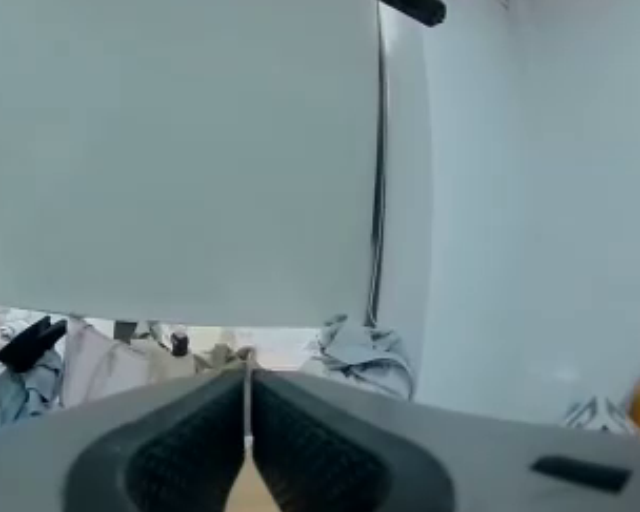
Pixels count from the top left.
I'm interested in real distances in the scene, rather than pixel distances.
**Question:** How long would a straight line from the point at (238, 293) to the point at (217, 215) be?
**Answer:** around 265 millimetres

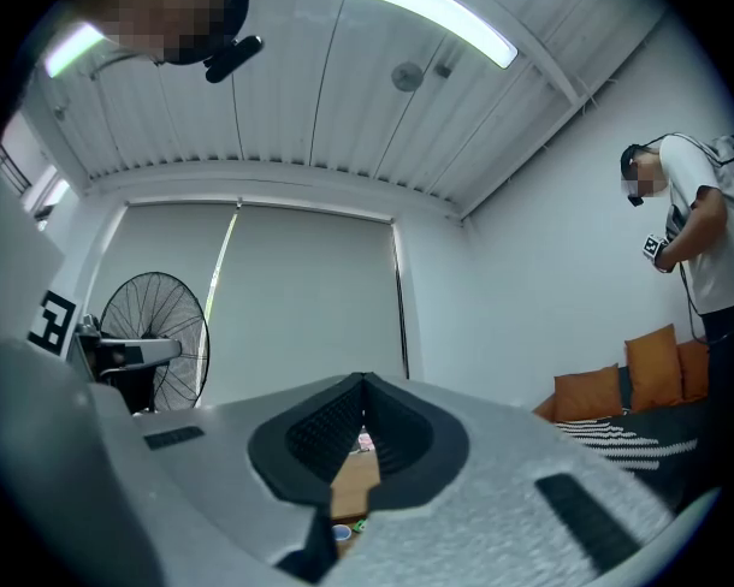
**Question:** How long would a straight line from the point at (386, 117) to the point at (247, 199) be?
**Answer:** around 1626 millimetres

